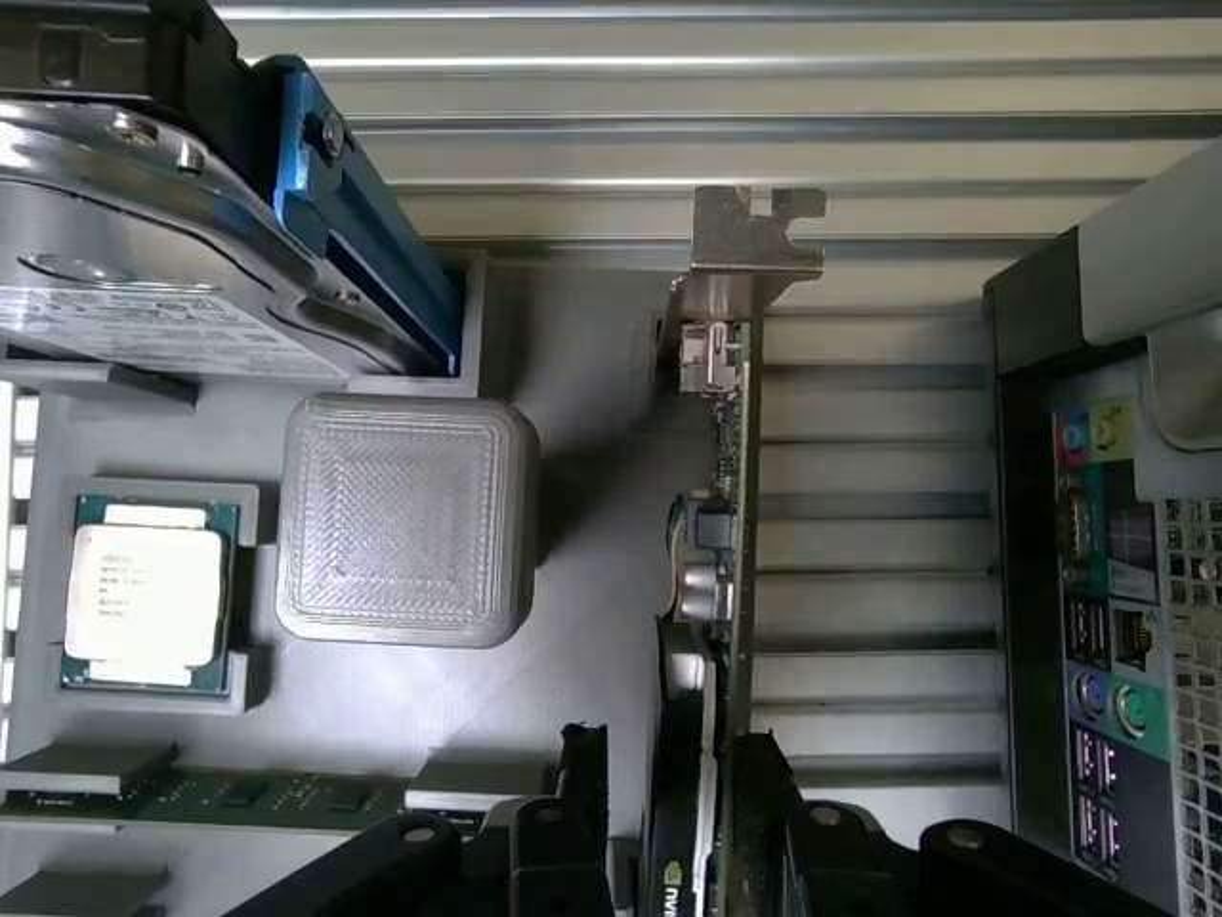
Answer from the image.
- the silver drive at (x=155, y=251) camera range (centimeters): 10.8
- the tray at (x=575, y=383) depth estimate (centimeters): 22.6
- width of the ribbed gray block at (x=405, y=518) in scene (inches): 1.2
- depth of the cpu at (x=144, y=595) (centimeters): 20.8
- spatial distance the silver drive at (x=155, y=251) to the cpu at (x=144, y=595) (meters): 0.136
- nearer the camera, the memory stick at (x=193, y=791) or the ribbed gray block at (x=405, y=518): ribbed gray block
